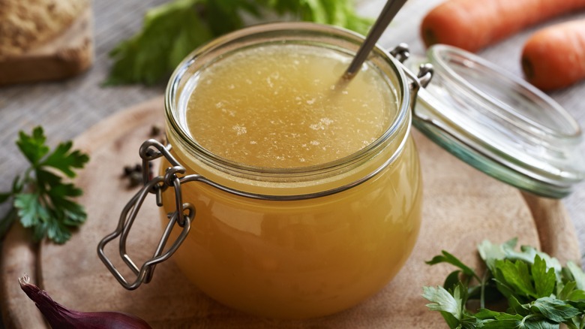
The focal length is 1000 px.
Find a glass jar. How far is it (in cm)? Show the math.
Pixel: (298, 202)
Edges: (262, 26), (319, 315)
Apparent size = sqrt((319 - 262)^2 + (315 - 26)^2) = 295 px
Real size: about 11.8 cm
Depth = focal length * real size / apparent size = 1000 * 11.8 / 295 = 40.0 cm
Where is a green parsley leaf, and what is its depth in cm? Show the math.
Pixel: (554, 309)
Edges: (532, 304), (578, 314)
Apparent size = sqrt((578 - 532)^2 + (314 - 304)^2) = 47 px
Real size: about 1.9 cm
Depth = focal length * real size / apparent size = 1000 * 1.9 / 47 = 40.4 cm
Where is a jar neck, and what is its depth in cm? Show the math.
Pixel: (298, 174)
Edges: (167, 111), (408, 129)
Apparent size = sqrt((408 - 167)^2 + (129 - 111)^2) = 242 px
Real size: about 9.5 cm
Depth = focal length * real size / apparent size = 1000 * 9.5 / 242 = 39.3 cm
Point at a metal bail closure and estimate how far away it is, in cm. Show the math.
Pixel: (132, 213)
Edges: (127, 288), (168, 150)
Apparent size = sqrt((168 - 127)^2 + (288 - 150)^2) = 144 px
Real size: about 5.7 cm
Depth = focal length * real size / apparent size = 1000 * 5.7 / 144 = 39.6 cm
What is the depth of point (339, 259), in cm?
40.0
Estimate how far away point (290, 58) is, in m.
0.440
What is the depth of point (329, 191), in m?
0.385
